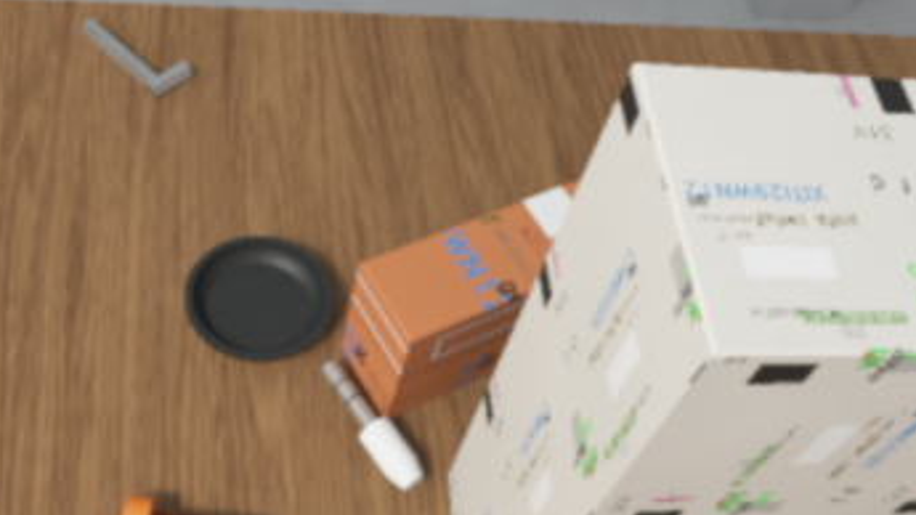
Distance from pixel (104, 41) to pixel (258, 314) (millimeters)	145
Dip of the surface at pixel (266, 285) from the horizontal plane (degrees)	0
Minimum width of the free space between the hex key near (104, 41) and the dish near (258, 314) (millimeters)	82
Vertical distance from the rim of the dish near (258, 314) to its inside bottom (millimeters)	7
